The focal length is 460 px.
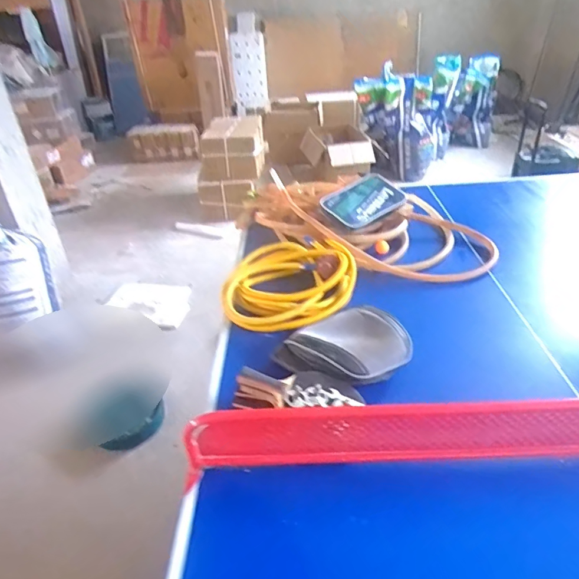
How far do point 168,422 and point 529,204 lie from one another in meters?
1.947

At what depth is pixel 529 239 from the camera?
7.294 feet

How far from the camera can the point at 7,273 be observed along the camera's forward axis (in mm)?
2151

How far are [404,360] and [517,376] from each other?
1.377 feet

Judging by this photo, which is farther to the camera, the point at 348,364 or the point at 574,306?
the point at 574,306

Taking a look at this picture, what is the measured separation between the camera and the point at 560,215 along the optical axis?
213.6 cm

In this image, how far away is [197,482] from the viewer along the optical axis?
0.816 m

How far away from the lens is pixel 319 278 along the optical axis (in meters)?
1.311

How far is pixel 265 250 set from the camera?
1461 millimetres

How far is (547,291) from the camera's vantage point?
2227 mm

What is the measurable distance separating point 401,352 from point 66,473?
4.641 ft

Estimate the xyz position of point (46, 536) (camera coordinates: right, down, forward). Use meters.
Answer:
(-0.874, 0.889, 1.663)

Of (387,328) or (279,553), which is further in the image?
(387,328)

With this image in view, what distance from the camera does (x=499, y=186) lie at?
7.351 feet

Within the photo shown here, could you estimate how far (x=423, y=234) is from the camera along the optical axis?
1537mm

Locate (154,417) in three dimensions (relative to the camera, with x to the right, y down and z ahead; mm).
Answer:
(-551, 522, 1877)

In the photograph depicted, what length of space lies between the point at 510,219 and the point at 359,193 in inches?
41.12

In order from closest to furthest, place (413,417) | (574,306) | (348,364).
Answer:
(413,417)
(348,364)
(574,306)

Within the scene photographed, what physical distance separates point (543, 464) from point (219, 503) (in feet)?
1.874

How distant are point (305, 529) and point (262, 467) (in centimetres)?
13.0

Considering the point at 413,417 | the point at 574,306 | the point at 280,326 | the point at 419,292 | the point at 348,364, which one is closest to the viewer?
the point at 413,417

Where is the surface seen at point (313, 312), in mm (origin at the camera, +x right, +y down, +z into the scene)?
(64, 59, 1204)
